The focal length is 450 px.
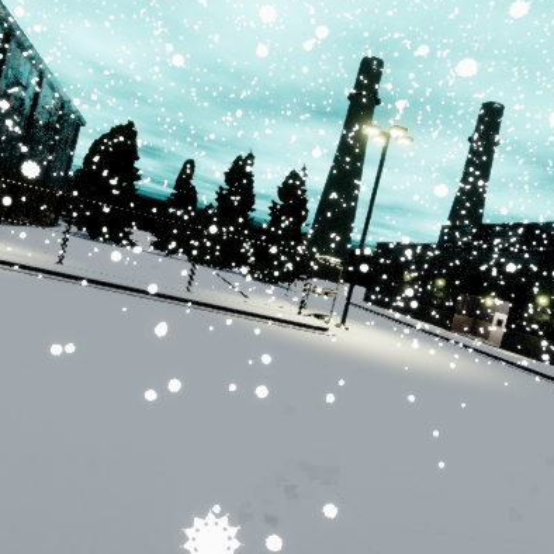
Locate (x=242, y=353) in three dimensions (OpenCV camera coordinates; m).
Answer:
(-0.93, 2.02, 12.02)

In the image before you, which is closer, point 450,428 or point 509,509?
point 509,509

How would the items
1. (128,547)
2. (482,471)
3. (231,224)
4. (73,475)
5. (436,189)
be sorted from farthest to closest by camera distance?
(231,224)
(482,471)
(436,189)
(73,475)
(128,547)

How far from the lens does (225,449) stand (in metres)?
6.08

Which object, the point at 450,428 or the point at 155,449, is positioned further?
the point at 450,428

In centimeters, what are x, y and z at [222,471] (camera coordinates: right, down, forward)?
(-65, 232, 544)

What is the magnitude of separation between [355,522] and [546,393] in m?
16.7

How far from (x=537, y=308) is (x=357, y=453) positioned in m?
30.1

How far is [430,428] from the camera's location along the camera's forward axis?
9454 mm

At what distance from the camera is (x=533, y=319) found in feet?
106

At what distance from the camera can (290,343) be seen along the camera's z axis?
50.1 ft

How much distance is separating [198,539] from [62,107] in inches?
2467

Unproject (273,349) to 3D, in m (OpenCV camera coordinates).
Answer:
(-0.12, 2.15, 13.59)

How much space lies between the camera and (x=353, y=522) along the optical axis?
506 centimetres

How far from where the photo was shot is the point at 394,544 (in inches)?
191

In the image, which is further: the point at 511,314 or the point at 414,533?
the point at 511,314

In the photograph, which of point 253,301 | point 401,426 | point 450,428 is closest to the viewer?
point 401,426

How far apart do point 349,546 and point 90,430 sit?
330 cm

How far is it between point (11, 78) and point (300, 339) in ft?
125

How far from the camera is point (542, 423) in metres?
12.5

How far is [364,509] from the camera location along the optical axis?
5.42 metres

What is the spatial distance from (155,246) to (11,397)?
45664 millimetres

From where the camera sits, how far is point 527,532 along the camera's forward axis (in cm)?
591
